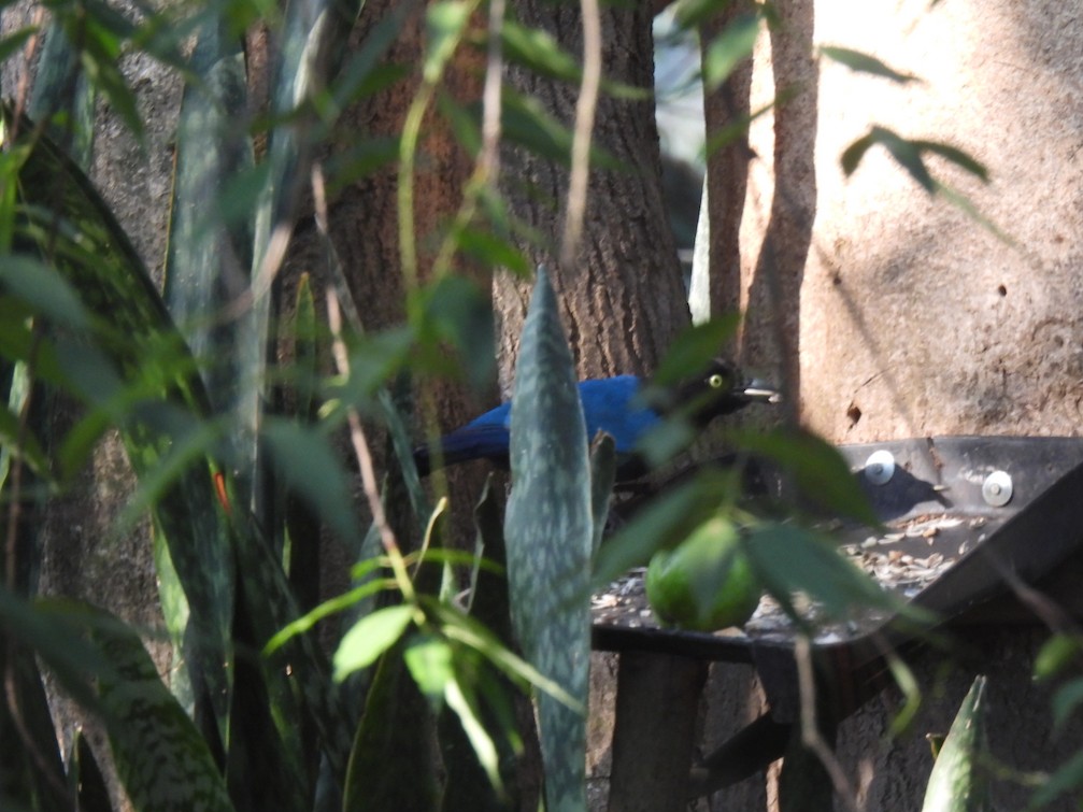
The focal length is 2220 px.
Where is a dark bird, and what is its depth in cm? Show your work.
Location: (612, 415)
Edge pixels: (415, 452), (769, 387)
Size in the image = √((769 − 415)² + (452 − 387)²) = 360 px
Real size ≈ 30.7 cm
Distance = focal length × real size / size in the image = 2220 × 30.7 / 360 = 189.3 cm
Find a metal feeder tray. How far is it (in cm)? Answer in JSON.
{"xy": [917, 553], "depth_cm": 144.1}
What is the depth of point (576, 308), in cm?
183.8
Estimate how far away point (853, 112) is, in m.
1.68
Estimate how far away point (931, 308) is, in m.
1.61
